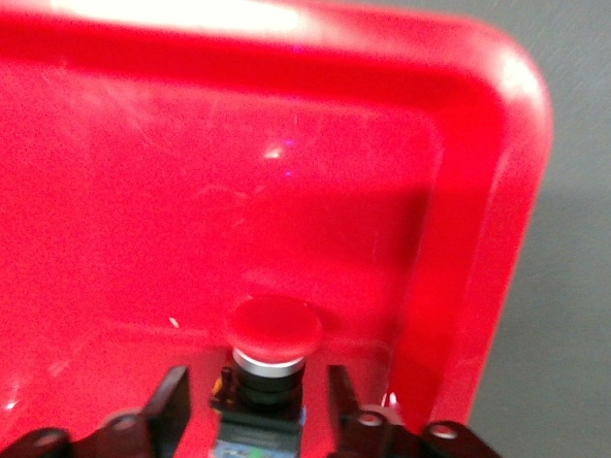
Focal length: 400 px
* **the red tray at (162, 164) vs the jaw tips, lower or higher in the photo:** higher
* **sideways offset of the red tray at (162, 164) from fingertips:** left by 1.4 in
